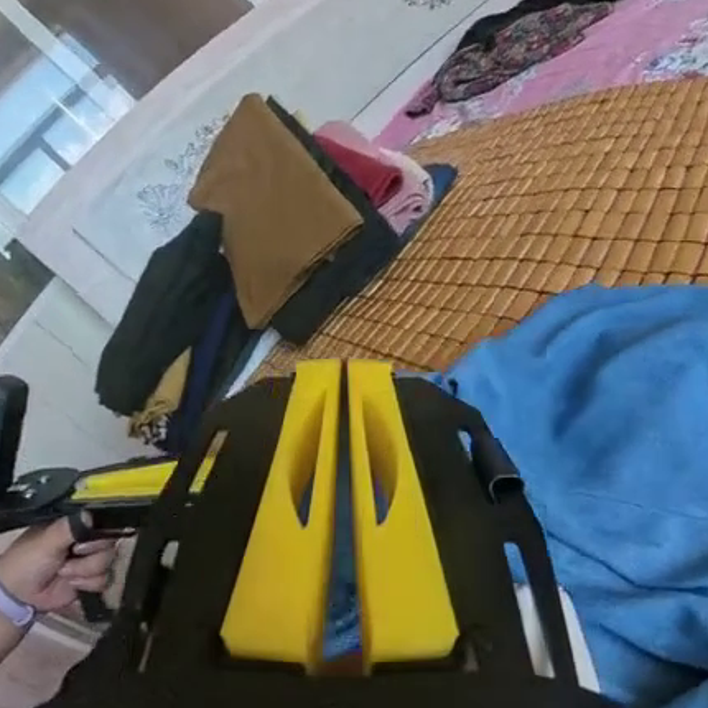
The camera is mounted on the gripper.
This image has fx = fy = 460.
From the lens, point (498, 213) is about 2 feet away.
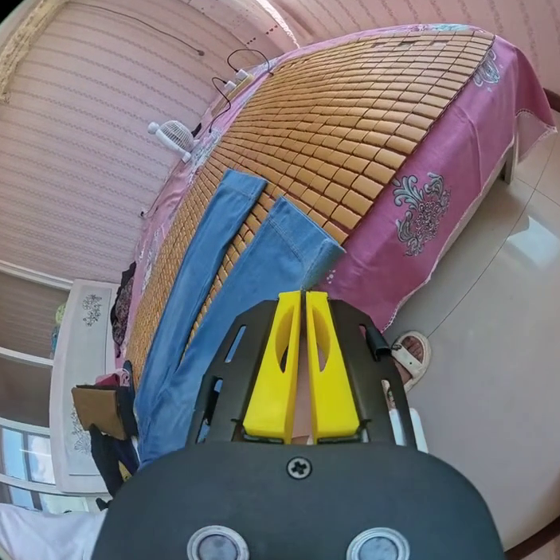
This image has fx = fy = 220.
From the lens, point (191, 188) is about 3 feet away.
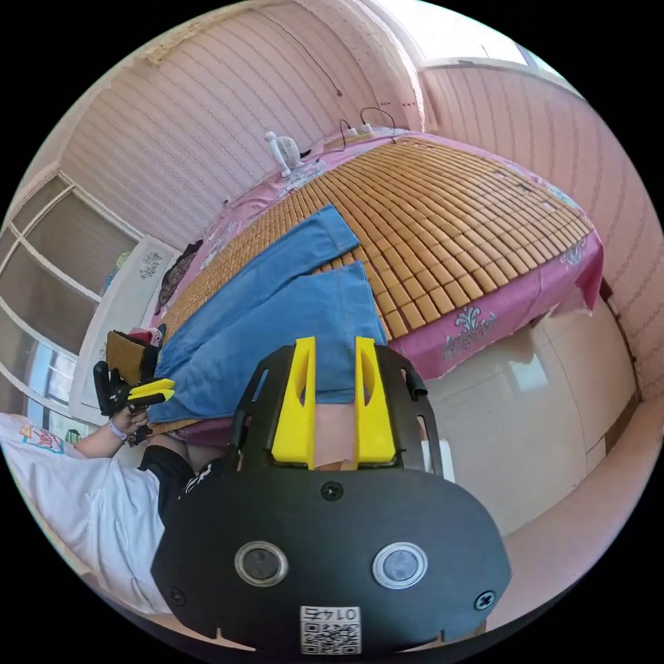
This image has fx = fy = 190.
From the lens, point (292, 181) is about 3 feet away.
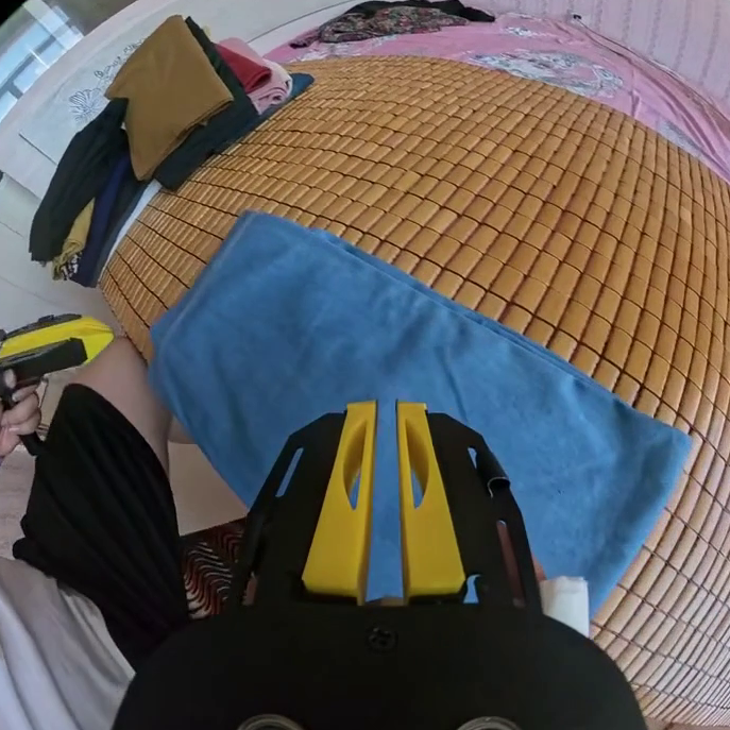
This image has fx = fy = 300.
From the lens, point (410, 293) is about 1 foot away.
